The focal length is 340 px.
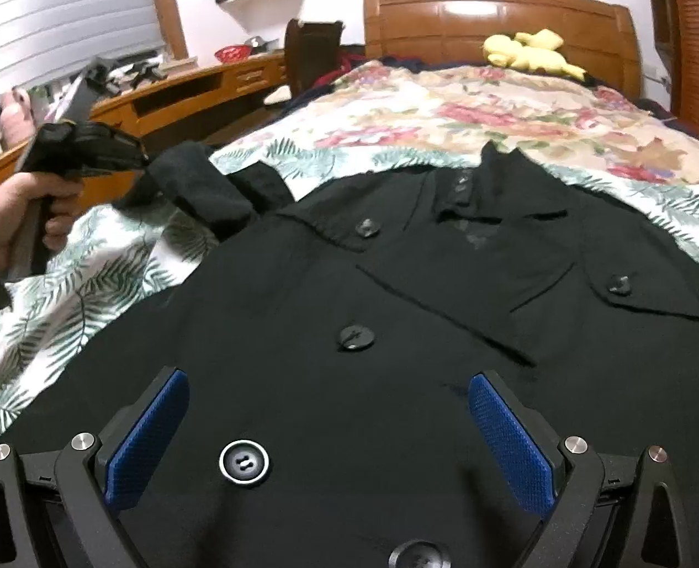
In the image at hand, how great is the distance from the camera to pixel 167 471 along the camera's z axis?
130mm

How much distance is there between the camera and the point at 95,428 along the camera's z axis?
138mm

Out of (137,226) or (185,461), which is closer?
(185,461)

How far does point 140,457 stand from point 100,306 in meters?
0.28

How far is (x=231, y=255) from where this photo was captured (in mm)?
271

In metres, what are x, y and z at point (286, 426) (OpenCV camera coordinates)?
(-0.031, 0.072, 0.159)

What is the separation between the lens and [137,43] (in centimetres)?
117.5

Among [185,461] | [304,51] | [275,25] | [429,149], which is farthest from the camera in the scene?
[275,25]

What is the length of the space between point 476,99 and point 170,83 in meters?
1.14

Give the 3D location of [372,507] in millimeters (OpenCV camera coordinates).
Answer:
(11, 95, 122)

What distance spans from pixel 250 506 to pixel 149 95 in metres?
1.42

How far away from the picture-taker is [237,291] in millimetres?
237

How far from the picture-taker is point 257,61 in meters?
1.43

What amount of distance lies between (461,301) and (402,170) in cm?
23.2

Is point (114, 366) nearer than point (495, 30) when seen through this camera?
Yes

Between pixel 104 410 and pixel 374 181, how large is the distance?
13.62 inches

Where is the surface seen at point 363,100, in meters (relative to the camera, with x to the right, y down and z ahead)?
(0.054, -0.603, 1.009)

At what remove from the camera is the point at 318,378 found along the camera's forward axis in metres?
0.19

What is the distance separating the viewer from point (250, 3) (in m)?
1.56

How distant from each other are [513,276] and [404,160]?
0.31m

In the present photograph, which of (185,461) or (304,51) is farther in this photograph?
(304,51)

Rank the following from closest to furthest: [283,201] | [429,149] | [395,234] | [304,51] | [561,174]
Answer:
[395,234] → [283,201] → [561,174] → [429,149] → [304,51]

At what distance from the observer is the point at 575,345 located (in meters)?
0.18
